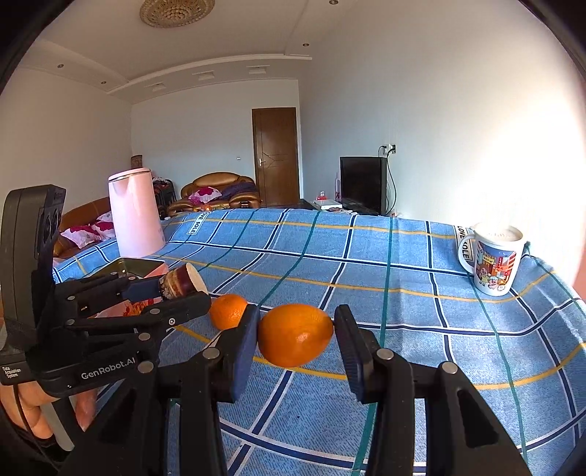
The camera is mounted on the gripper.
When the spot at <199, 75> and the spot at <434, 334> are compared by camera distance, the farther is the spot at <199, 75>.
